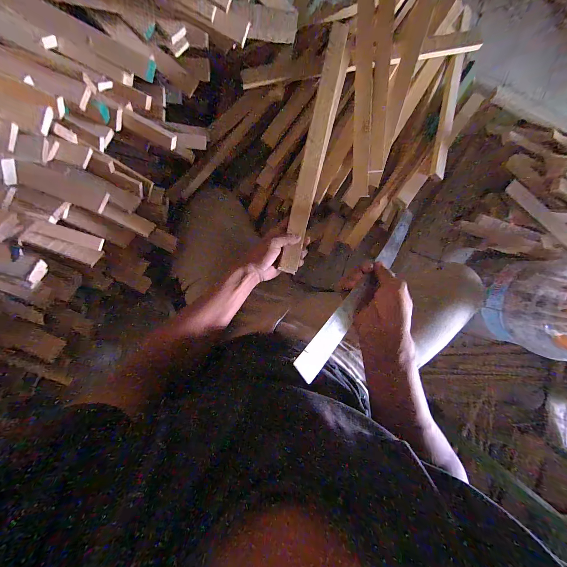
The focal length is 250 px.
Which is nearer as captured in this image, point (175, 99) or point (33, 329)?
point (33, 329)

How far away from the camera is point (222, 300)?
43.5 centimetres

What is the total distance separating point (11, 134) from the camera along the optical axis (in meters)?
0.319

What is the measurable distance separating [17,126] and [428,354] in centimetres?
78.2

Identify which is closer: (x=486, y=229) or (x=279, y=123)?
(x=279, y=123)

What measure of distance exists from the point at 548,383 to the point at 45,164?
4.850 ft

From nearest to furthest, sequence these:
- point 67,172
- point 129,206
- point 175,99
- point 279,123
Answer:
point 67,172
point 129,206
point 175,99
point 279,123

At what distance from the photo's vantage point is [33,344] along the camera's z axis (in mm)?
412

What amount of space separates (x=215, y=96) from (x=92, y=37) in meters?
0.213

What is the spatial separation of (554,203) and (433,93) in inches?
16.17

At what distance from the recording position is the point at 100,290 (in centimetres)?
46.5

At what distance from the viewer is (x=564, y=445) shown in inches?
34.28

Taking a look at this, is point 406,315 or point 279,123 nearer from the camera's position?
point 406,315

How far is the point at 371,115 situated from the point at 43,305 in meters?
0.718

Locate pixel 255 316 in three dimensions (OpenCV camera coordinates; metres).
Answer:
(-0.052, 0.062, 0.468)

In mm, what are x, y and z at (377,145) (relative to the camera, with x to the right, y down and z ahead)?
(205, -300, 548)

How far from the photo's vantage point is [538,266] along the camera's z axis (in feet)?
1.912

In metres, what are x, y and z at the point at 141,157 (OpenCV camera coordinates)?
(-0.274, -0.242, 0.484)

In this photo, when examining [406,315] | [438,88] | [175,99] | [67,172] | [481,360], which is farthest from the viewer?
[481,360]

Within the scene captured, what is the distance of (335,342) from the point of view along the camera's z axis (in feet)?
0.951

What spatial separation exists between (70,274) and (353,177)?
583 millimetres

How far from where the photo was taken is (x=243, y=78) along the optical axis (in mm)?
539

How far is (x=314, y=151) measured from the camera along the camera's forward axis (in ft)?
1.606
